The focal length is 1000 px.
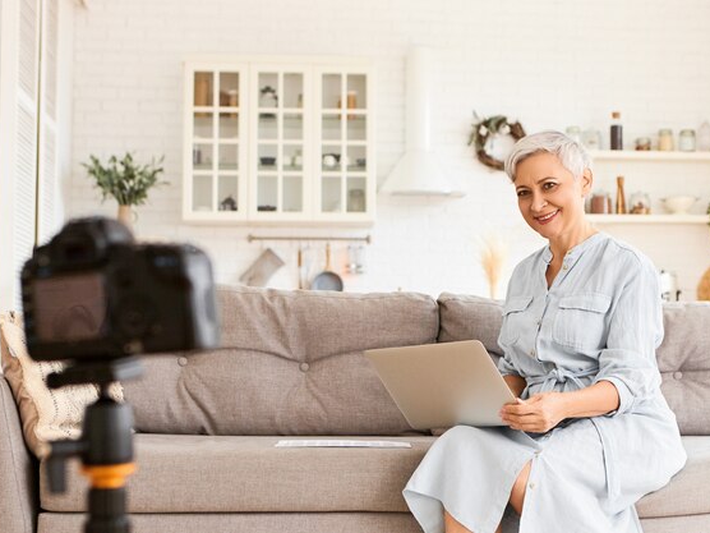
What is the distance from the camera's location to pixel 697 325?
122 inches

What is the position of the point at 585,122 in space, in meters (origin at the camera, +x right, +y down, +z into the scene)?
(1.46, -0.91, 6.31)

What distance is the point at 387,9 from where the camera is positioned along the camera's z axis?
6.26 metres

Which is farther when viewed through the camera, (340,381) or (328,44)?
(328,44)

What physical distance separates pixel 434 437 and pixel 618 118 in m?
3.78

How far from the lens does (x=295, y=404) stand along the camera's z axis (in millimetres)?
3052

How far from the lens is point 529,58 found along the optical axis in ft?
20.7

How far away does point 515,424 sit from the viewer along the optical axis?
7.36 ft

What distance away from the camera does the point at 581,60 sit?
250 inches

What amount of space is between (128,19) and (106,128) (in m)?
0.68

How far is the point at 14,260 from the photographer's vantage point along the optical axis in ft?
13.9

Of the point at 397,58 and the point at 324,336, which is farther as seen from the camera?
the point at 397,58

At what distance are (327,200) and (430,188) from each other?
2.03ft

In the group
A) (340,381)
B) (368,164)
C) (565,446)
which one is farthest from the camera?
(368,164)

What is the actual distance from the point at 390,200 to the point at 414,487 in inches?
157

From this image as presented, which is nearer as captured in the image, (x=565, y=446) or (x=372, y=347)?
(x=565, y=446)

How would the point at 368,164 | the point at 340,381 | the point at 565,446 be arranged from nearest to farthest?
1. the point at 565,446
2. the point at 340,381
3. the point at 368,164

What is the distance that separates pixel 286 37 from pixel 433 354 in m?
4.29

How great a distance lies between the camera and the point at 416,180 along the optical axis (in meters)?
5.96

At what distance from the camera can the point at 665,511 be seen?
2430 millimetres

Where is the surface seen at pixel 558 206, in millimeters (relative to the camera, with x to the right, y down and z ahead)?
(517, -152, 2535)

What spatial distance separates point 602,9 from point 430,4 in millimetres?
1103

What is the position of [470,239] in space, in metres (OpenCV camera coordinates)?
(0.72, -0.17, 6.24)
